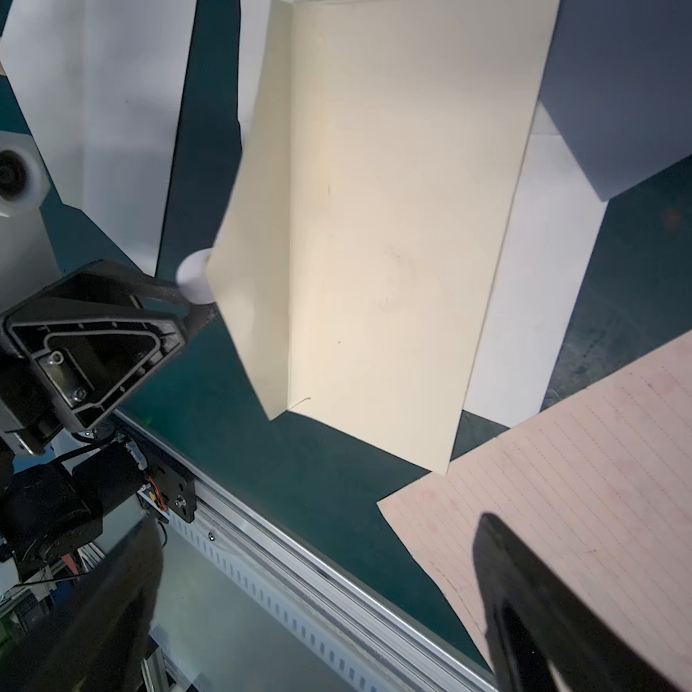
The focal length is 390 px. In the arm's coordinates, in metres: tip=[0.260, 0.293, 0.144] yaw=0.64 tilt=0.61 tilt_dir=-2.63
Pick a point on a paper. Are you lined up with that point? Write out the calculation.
Paper: at (398, 87)
Spot straight below the gripper: (464, 343)
Error right in the picture: about -0.044 m
Error up in the picture: about 0.108 m
Picture right, in the arm's axes = (cos(yaw), sin(yaw)) = (cos(0.64), sin(0.64)) = (0.802, 0.597)
Picture up, in the arm's axes = (-sin(yaw), cos(yaw)) = (-0.597, 0.802)
Move = error right * picture right + error up * picture up = -0.044 * (0.802, 0.597) + 0.108 * (-0.597, 0.802) = (-0.100, 0.060) m
New position = tip + move = (0.260, 0.293) + (-0.100, 0.060) = (0.160, 0.353) m
Length of the move = sqrt((-0.100)^2 + 0.060^2) = 0.117 m
Lined up (within 0.02 m)? 0.117 >= 0.02, so no
